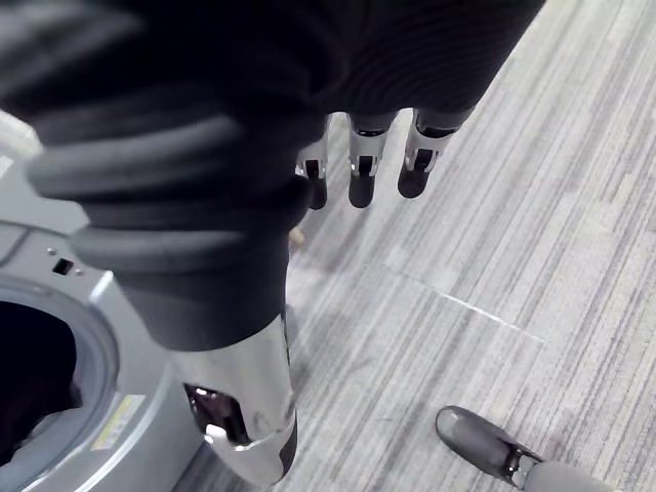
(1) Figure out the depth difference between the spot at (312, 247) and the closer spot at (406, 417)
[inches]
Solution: 8.0
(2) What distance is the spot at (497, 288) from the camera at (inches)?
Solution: 22.1
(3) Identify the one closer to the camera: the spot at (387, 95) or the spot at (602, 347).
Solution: spot at (387, 95)
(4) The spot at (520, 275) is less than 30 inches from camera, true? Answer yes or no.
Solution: yes
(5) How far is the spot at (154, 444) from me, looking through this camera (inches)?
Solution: 20.5
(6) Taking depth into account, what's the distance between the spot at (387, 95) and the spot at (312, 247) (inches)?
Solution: 26.4
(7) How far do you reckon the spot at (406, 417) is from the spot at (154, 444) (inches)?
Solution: 16.9
